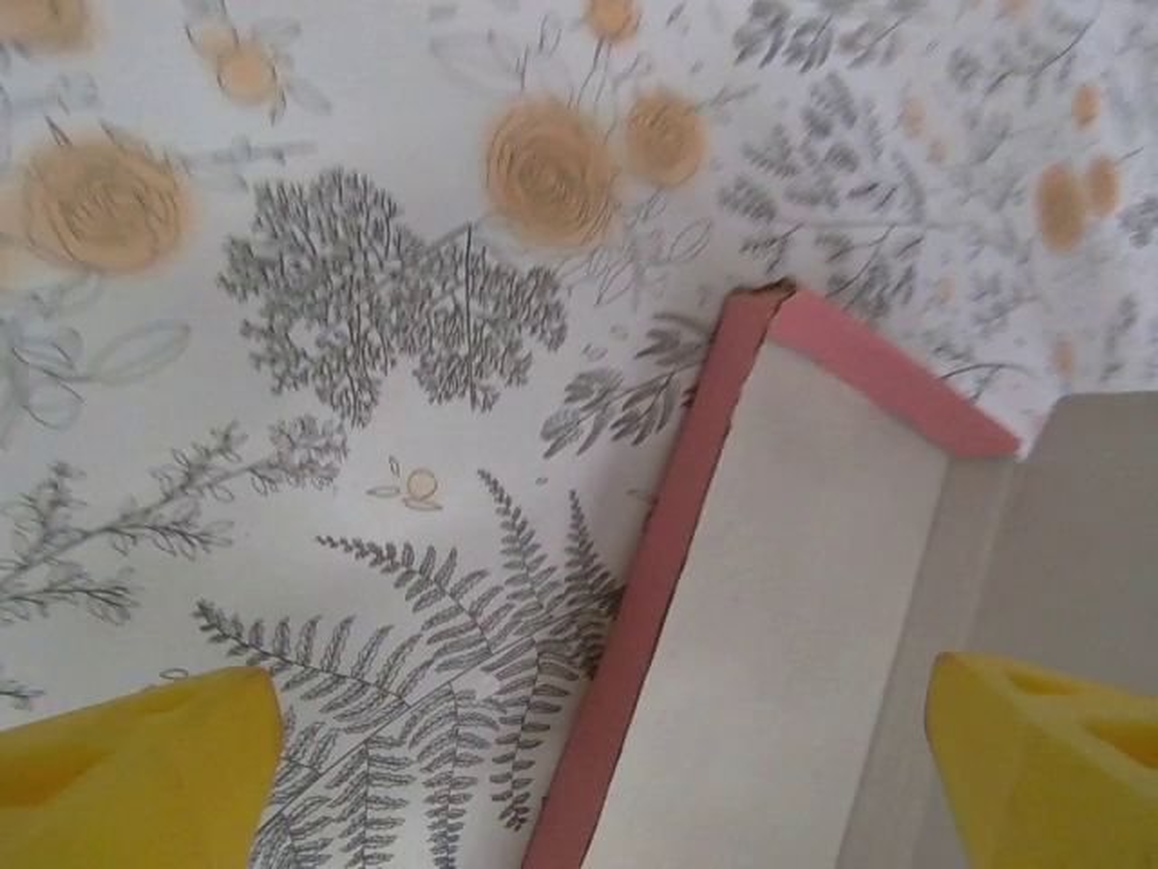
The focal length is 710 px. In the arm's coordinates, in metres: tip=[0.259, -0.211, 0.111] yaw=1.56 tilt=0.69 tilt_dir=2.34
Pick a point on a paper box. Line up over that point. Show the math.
Paper box: pixel (851, 525)
Going straight down, the gripper lands at: (404, 580)
Error right in the picture ≈ 0.163 m
Error up in the picture ≈ 0.002 m
Picture right, in the arm's axes = (cos(yaw), sin(yaw)) = (cos(1.56), sin(1.56)) = (0.011, 1.000)
Picture up, in the arm's axes = (-sin(yaw), cos(yaw)) = (-1.000, 0.011)
Move = error right × picture right + error up × picture up = 0.163 × (0.011, 1.000) + 0.002 × (-1.000, 0.011) = (0.000, 0.163) m
New position = tip + move = (0.259, -0.211) + (0.000, 0.163) = (0.259, -0.048) m
Distance to move = √(0.000² + 0.163²) = 0.163 m
Lined up before the move (within 0.02 m)? 0.163 ≥ 0.02, so no
